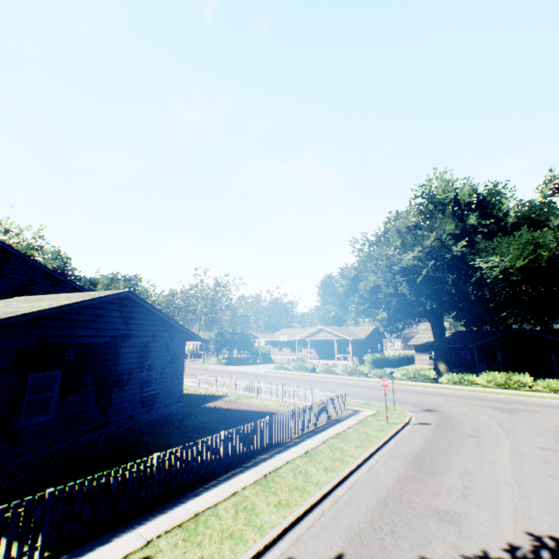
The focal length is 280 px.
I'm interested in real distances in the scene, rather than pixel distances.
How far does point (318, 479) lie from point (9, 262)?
20.7 metres

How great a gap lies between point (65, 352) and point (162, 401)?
5.97 metres

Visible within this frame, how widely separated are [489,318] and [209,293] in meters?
54.6

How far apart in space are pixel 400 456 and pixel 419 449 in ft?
4.31

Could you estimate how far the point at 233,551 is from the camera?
6.01 meters

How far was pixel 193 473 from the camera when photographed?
9688 millimetres

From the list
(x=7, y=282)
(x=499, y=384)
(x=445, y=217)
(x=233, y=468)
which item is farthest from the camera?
(x=445, y=217)

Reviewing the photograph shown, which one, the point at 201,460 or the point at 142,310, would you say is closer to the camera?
the point at 201,460

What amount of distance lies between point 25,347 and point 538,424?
23554 mm

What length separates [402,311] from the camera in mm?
33062

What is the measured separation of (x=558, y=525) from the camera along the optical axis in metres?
6.98

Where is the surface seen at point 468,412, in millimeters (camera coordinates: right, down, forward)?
(11840, 8340, 17500)

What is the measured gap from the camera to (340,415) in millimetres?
17031

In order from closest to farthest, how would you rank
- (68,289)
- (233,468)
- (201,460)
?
(201,460)
(233,468)
(68,289)

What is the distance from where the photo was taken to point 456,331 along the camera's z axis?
4762cm

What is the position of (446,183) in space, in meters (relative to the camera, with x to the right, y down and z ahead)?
(18.90, -10.81, 31.58)

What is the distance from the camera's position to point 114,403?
11883 millimetres

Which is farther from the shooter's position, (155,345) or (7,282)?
(7,282)

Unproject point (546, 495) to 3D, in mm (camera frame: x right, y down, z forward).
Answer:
(7928, 6423, 8305)

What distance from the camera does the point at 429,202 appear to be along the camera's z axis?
1348 inches

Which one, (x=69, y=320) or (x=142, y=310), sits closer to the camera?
(x=69, y=320)

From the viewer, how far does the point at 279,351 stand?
5722 cm

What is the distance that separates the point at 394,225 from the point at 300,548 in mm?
37768
